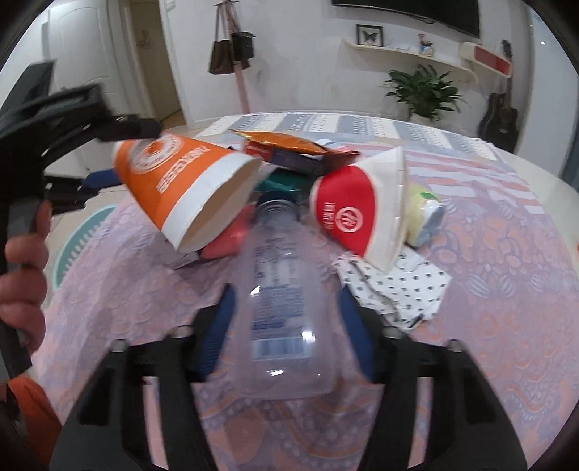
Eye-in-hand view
closest to cam between the surface at <396, 177> and the surface at <150, 193>? Answer in a sentence.
I'd say the surface at <150, 193>.
How much extra depth does the surface at <420, 64> have over the surface at <415, 245>? A rough figure will do. Tell me briefly.
Approximately 82 centimetres.
Can you estimate how far the surface at <420, 64> is from the surface at <150, 193>? A rough figure will do. Tell me briefly.
Just about 176 centimetres.
Can you tell me which is farther away, the surface at <450, 337> or the surface at <205, 291>? Answer in a sentence.
The surface at <205, 291> is further.
distance from camera to the surface at <299, 164>? A rough figure will do. Tell me briefly.
Maybe 21 centimetres.
